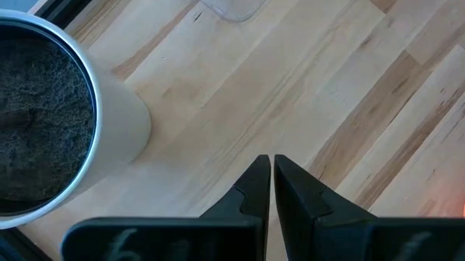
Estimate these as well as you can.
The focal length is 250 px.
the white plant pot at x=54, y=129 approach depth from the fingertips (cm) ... 6
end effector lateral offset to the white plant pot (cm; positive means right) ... -15
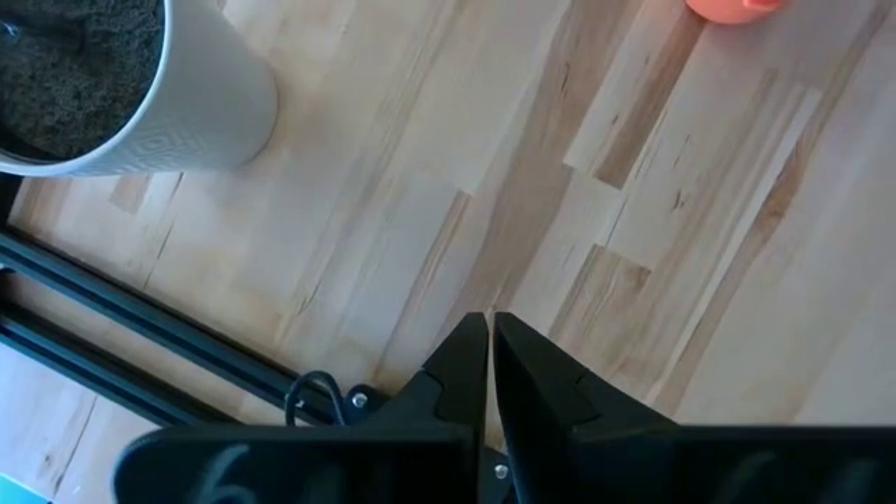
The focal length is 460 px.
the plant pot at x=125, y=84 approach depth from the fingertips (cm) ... 13
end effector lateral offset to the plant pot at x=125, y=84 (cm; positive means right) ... -17
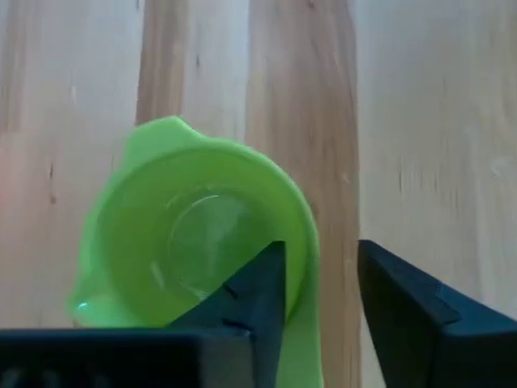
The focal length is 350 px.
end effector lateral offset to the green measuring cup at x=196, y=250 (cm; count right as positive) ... -4
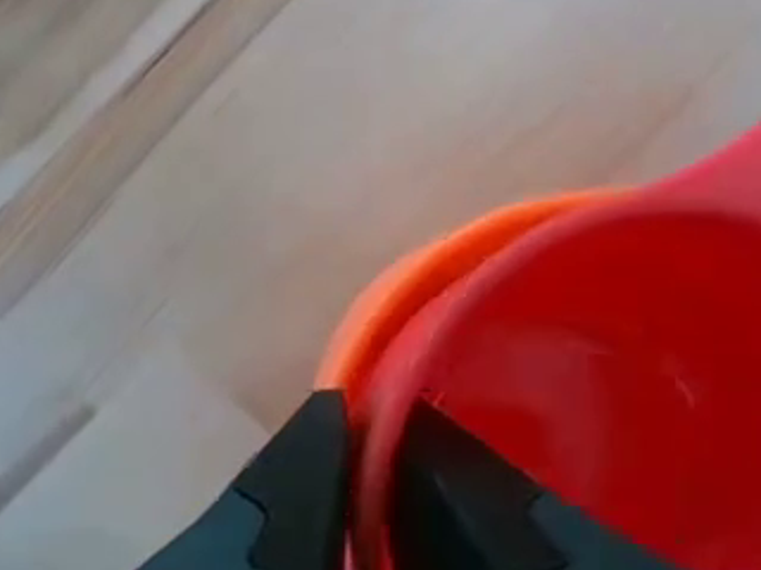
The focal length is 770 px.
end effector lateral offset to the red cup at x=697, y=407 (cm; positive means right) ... 6
